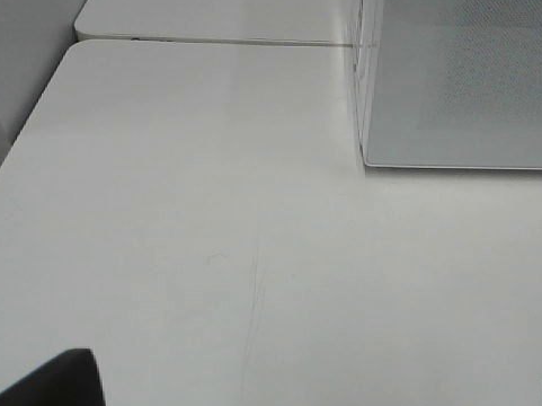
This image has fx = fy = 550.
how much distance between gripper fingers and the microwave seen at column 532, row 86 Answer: About 41.1 cm straight-line.
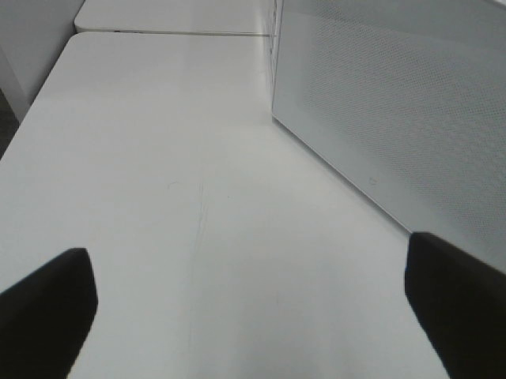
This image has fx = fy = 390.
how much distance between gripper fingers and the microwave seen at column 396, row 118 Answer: About 29.4 cm straight-line.
